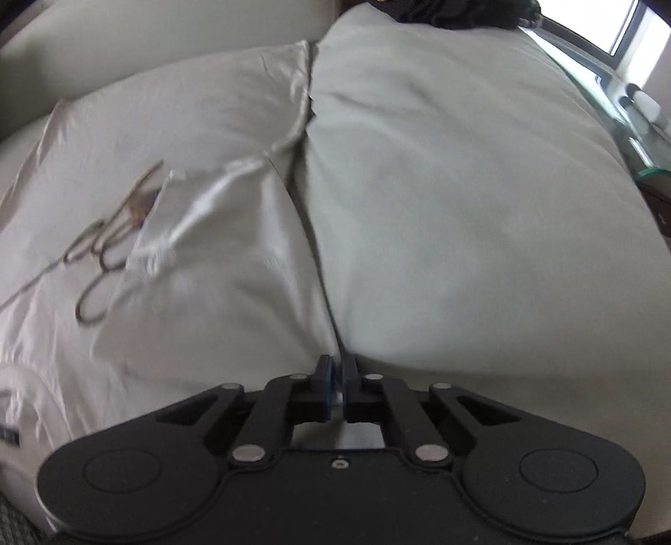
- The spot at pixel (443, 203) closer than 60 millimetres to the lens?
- nope
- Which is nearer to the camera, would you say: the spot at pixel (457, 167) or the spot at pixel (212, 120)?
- the spot at pixel (457, 167)
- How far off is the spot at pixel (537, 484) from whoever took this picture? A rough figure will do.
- about 41 millimetres
